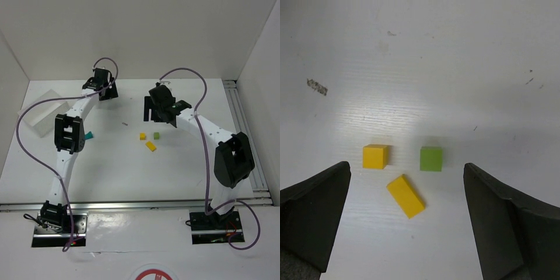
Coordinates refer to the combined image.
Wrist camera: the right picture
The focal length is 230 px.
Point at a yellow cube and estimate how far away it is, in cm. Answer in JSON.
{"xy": [375, 156], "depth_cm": 26.7}
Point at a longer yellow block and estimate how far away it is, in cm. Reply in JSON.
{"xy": [404, 196], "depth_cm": 28.1}
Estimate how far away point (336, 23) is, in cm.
28.0
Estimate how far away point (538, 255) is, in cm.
6.1
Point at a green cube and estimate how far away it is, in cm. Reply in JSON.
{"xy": [431, 159], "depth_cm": 25.9}
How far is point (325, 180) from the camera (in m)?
0.110
